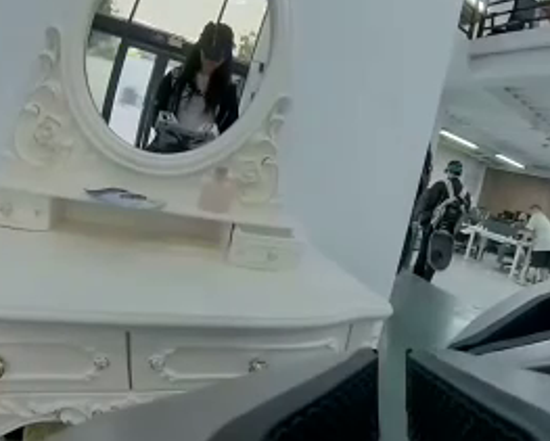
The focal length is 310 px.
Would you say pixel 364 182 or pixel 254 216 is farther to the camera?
pixel 364 182

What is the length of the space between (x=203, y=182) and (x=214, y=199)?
0.301ft

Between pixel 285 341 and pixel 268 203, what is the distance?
17.35 inches

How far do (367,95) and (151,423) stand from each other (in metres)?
1.03

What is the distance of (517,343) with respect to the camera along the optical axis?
10.7cm

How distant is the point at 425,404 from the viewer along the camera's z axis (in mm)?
84

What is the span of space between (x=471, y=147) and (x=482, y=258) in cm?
218.9

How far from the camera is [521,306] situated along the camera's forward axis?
0.423ft

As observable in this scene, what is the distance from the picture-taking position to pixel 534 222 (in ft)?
13.68

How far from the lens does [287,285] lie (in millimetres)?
669

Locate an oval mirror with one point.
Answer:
(180, 57)

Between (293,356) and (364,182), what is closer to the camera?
(293,356)

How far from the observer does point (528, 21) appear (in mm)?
2097

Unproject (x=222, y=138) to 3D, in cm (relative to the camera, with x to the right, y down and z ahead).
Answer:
(-13.7, -20.2, 82.1)

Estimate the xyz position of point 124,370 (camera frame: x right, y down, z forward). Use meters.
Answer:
(-0.251, 0.235, 0.505)

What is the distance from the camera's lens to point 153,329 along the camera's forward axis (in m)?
0.49

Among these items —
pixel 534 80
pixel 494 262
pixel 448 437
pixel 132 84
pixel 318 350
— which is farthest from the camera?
pixel 494 262

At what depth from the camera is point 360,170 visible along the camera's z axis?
1.01 meters
